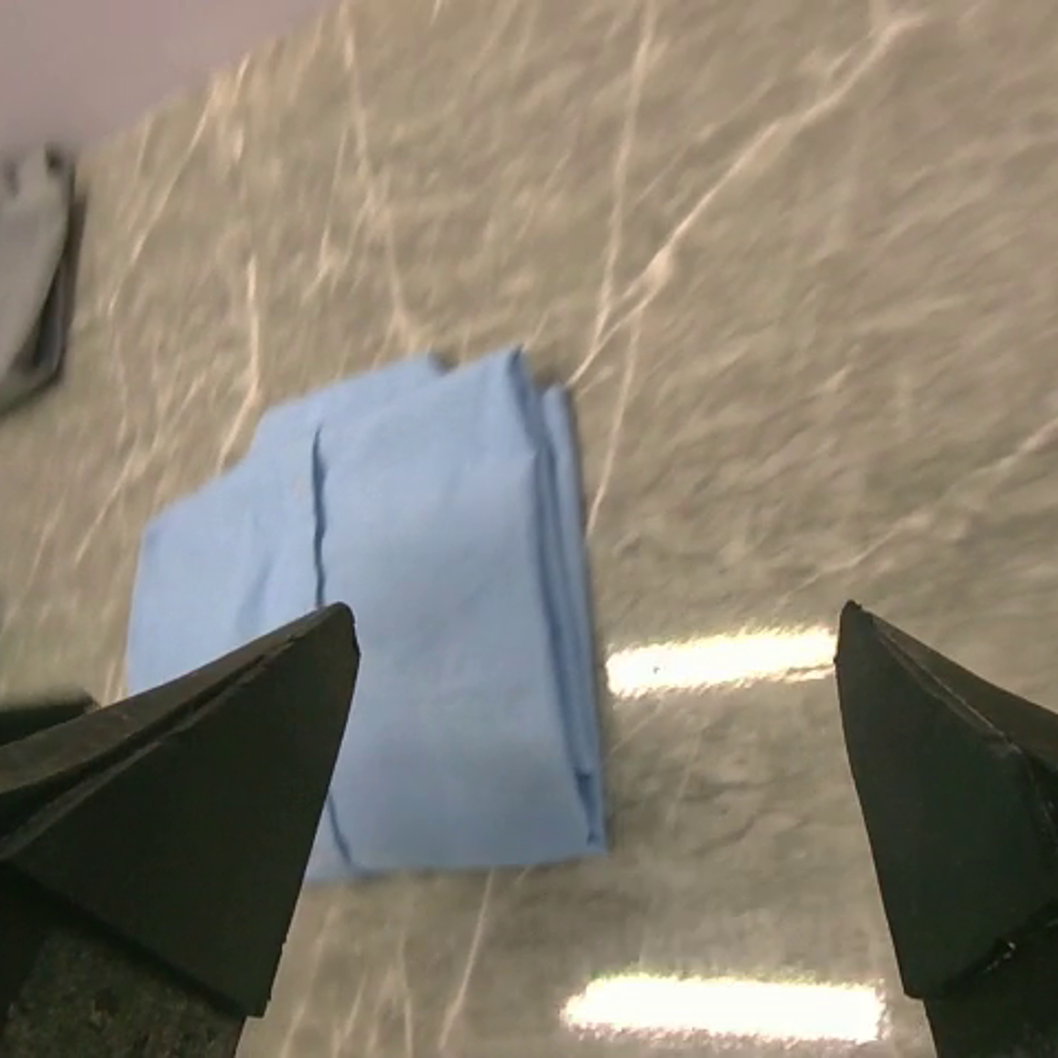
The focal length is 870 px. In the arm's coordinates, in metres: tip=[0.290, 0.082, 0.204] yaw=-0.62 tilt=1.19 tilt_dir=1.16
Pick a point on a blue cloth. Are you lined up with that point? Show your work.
Blue cloth: pixel (406, 494)
Spot straight below the gripper: (864, 699)
Offset right in the picture ≈ -0.194 m
Offset up in the picture ≈ 0.098 m
Picture right, in the arm's axes = (cos(yaw), sin(yaw)) = (cos(-0.62), sin(-0.62)) = (0.814, -0.581)
Picture up, in the arm's axes = (-sin(yaw), cos(yaw)) = (0.581, 0.814)
Move = offset right × picture right + offset up × picture up = -0.194 × (0.814, -0.581) + 0.098 × (0.581, 0.814) = (-0.101, 0.192) m
Target = tip + move = (0.290, 0.082) + (-0.101, 0.192) = (0.189, 0.274) m
Distance to move = √((-0.101)² + 0.192²) = 0.217 m
Lined up (within 0.02 m)? 0.217 ≥ 0.02, so no
